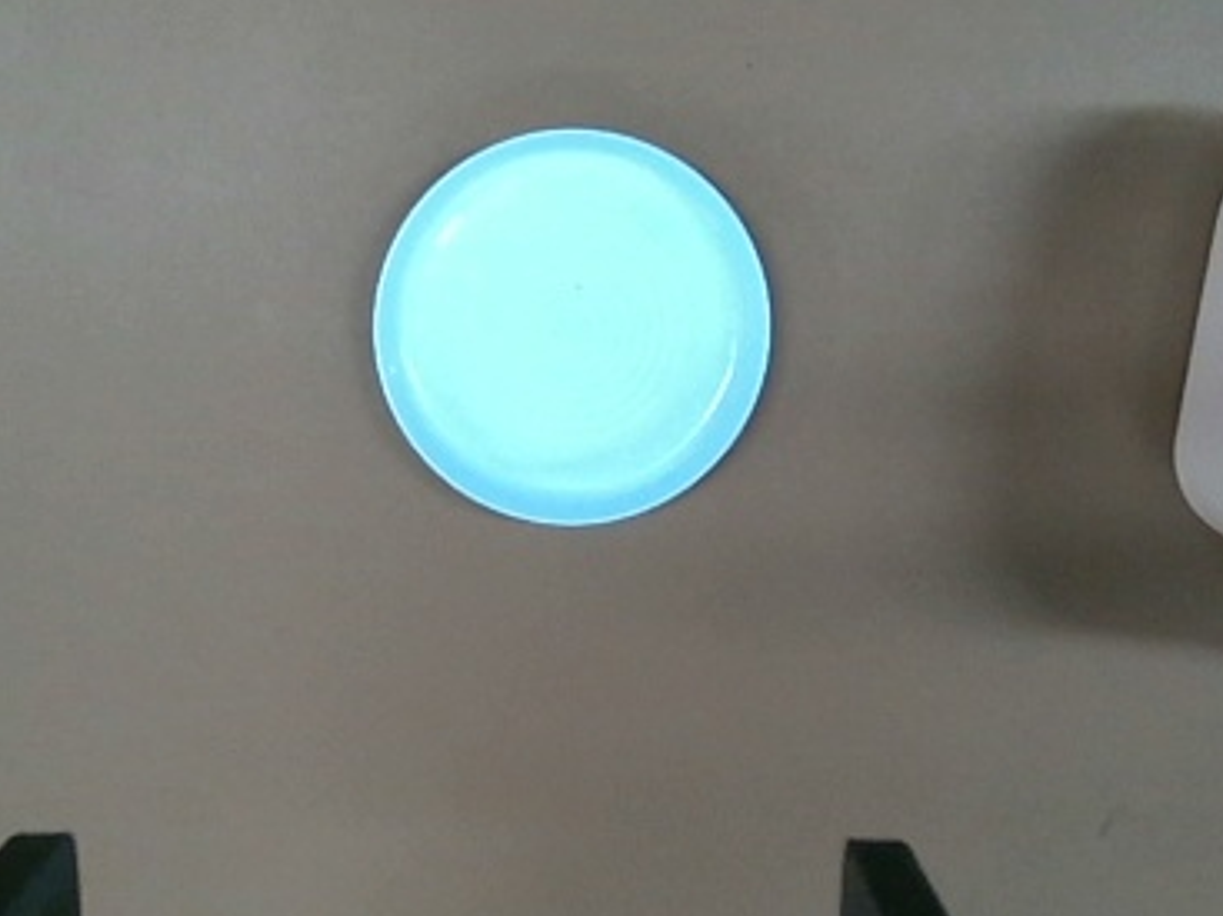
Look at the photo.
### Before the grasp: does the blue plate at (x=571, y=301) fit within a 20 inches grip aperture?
Yes

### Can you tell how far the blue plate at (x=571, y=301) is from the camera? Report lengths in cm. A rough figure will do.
61 centimetres

